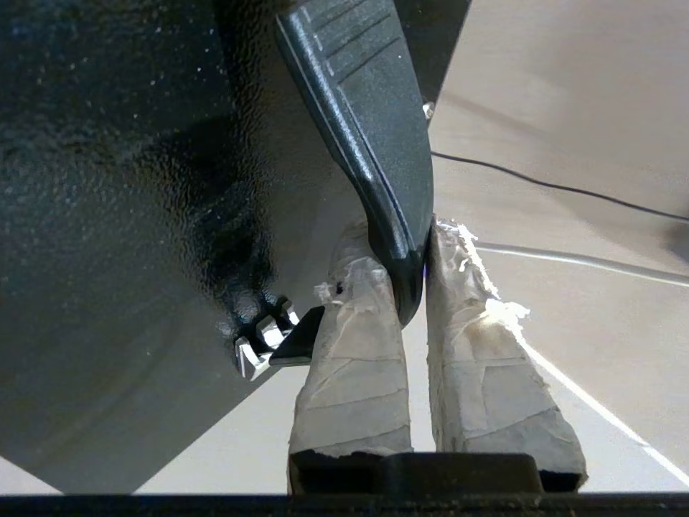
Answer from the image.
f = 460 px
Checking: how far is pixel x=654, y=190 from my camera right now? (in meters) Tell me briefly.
Pixel x=654, y=190 sits about 0.307 meters away.
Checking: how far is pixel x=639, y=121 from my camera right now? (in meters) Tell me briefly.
Pixel x=639, y=121 sits about 0.286 meters away.
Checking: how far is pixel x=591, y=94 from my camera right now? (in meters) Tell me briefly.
Pixel x=591, y=94 sits about 0.297 meters away.
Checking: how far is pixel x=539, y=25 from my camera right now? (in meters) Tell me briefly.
Pixel x=539, y=25 sits about 0.292 meters away.
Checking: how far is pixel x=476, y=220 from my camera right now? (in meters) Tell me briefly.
Pixel x=476, y=220 sits about 0.446 meters away.
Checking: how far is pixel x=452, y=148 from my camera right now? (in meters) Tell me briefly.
Pixel x=452, y=148 sits about 0.410 meters away.
